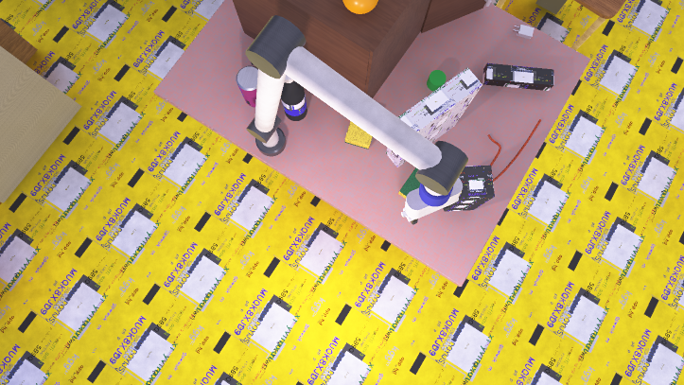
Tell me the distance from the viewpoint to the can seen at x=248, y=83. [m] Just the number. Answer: 1.24
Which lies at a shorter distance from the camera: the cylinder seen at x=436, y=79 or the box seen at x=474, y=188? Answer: box
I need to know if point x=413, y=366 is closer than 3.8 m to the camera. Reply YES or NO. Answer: YES.
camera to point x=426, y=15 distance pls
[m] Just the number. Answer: 1.31
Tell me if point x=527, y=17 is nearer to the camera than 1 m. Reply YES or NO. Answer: NO.
